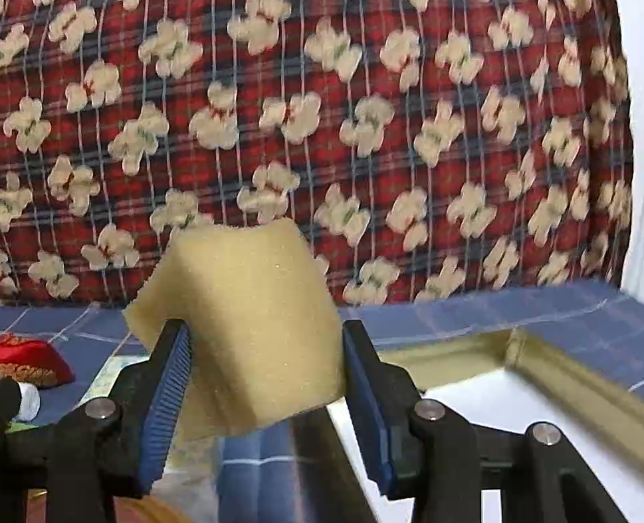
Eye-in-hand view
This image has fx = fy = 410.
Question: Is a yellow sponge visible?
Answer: yes

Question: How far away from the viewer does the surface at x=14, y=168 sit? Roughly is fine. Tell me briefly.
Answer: 16 inches, roughly.

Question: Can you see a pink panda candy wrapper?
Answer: no

